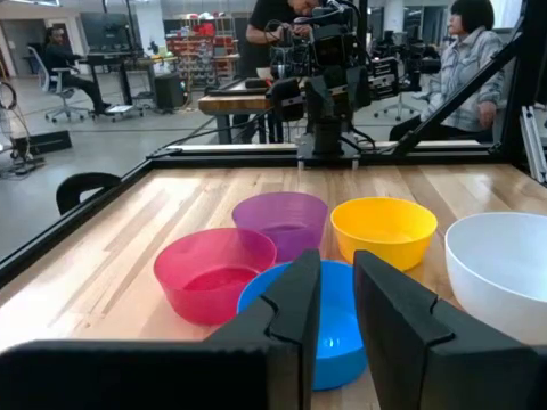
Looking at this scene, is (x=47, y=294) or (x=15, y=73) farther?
(x=15, y=73)

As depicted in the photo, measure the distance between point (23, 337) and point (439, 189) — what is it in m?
0.62

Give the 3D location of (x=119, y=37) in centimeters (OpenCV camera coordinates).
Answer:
(-179.2, -196.3, 446.7)

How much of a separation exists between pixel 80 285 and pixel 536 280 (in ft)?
1.59

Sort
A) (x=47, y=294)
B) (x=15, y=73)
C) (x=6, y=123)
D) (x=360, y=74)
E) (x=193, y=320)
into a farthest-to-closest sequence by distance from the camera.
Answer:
(x=15, y=73), (x=6, y=123), (x=360, y=74), (x=47, y=294), (x=193, y=320)

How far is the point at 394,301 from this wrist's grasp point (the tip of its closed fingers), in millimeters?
37

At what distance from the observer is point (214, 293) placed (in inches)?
12.82

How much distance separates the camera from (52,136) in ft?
12.97

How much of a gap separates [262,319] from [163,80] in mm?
4680

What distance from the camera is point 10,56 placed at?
172.46 inches

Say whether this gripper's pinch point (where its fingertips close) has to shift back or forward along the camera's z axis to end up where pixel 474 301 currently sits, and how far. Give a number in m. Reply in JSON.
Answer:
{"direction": "forward", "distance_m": 0.197}

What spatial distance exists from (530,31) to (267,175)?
22.74 inches

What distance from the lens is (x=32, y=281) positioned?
0.43m

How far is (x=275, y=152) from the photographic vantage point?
0.86 metres

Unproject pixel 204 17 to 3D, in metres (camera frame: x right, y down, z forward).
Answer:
(-0.746, -2.052, 4.118)

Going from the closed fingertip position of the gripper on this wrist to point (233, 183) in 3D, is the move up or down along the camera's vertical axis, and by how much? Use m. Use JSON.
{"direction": "up", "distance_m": 0.060}

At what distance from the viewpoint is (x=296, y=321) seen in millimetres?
64

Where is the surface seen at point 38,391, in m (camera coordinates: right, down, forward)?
(-0.023, 0.018, 0.037)

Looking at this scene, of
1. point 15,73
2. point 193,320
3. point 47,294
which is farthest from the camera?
point 15,73

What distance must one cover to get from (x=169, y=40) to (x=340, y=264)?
14.923 feet

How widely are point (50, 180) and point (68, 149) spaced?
0.76 m

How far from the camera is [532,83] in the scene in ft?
2.29

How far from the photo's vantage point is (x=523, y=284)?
1.189 feet

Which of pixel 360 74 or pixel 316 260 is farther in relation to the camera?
pixel 360 74

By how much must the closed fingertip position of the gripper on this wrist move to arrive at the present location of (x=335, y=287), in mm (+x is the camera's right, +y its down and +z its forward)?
(40, 58, 238)

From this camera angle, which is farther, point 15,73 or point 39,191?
point 15,73

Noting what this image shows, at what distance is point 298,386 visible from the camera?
0.177 ft
